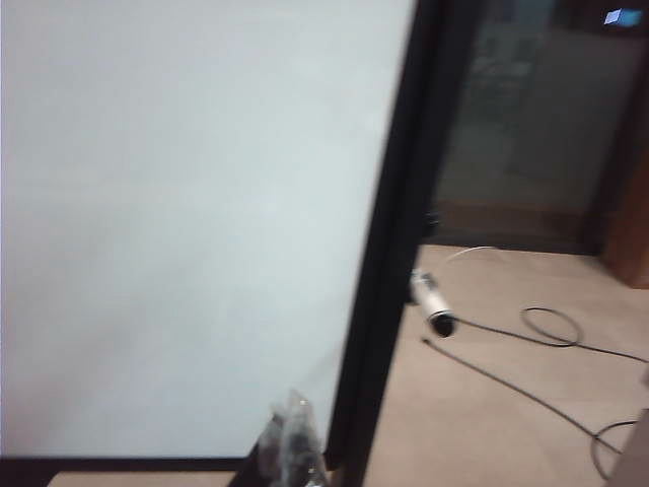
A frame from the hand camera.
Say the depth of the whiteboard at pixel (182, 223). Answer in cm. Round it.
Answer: ~29 cm
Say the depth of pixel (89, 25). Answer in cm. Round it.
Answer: ~24 cm
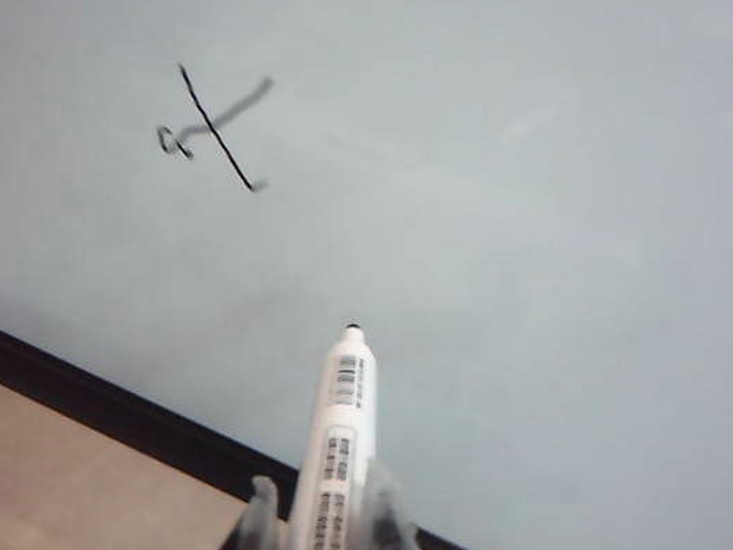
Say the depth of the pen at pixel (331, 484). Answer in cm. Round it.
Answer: ~10 cm
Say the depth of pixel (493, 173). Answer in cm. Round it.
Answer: ~28 cm
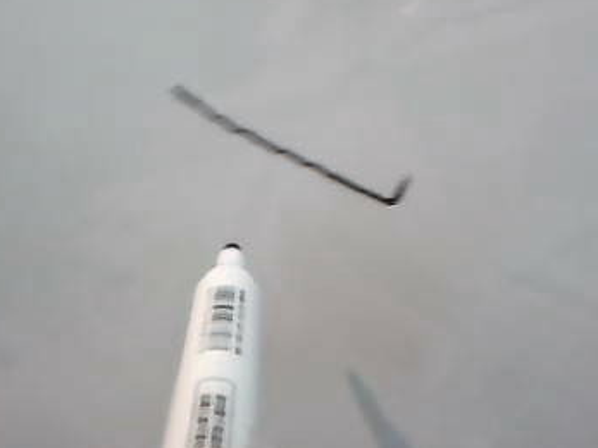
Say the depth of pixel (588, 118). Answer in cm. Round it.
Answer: ~18 cm
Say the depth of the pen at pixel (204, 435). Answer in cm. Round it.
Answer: ~10 cm
